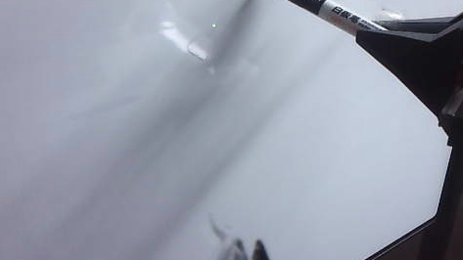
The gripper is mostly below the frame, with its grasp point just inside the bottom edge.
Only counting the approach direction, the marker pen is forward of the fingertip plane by 24.6 centimetres.
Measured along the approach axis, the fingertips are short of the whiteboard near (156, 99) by 21.5 centimetres.
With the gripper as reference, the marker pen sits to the right.
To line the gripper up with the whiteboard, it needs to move 9.1 centimetres left.
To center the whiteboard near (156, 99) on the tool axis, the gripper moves 9.1 centimetres left and 9.2 centimetres down.
